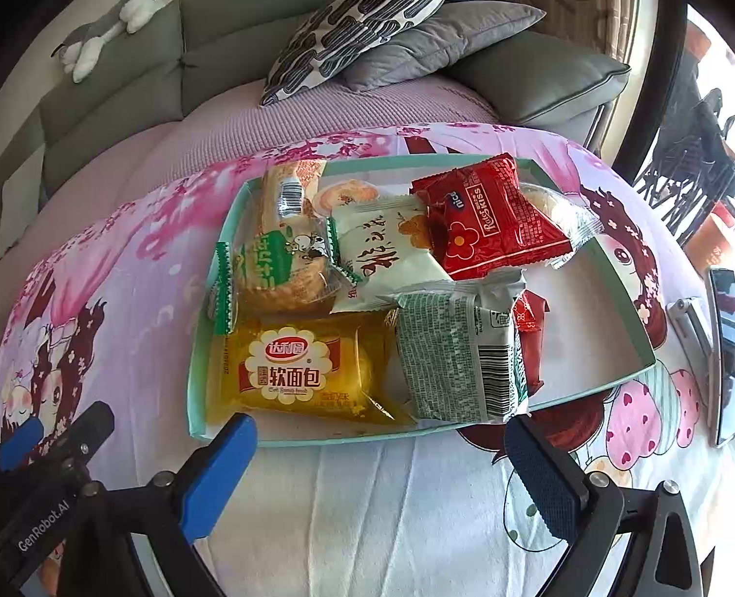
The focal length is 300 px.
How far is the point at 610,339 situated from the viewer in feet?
0.546

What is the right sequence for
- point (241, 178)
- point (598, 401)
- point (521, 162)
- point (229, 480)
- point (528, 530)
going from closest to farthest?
point (229, 480) → point (528, 530) → point (598, 401) → point (521, 162) → point (241, 178)

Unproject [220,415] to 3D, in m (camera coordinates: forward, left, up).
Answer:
(0.149, 0.086, -0.066)

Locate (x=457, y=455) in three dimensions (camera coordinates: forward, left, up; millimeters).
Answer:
(142, -49, -85)

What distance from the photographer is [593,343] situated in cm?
16.8

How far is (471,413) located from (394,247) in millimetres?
93

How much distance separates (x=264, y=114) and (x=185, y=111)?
1.963 feet

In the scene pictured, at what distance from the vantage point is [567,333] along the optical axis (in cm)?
17.5

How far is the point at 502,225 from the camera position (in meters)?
0.139

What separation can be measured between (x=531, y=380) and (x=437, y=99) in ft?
1.577

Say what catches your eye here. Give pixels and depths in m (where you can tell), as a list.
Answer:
- grey-green pack [455, 354]: 0.116 m
- yellow bread pack [294, 368]: 0.135 m
- white pack [383, 247]: 0.163 m
- teal tray [197, 374]: 0.153 m
- phone [728, 354]
- plush toy [104, 28]

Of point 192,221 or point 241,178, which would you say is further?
point 241,178

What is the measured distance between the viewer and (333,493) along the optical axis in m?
0.135

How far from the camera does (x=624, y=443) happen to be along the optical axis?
125 mm

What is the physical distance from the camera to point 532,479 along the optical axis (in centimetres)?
7.2

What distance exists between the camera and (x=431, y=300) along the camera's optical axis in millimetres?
120

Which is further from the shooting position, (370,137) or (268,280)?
(370,137)

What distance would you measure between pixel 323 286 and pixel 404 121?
35.9 centimetres
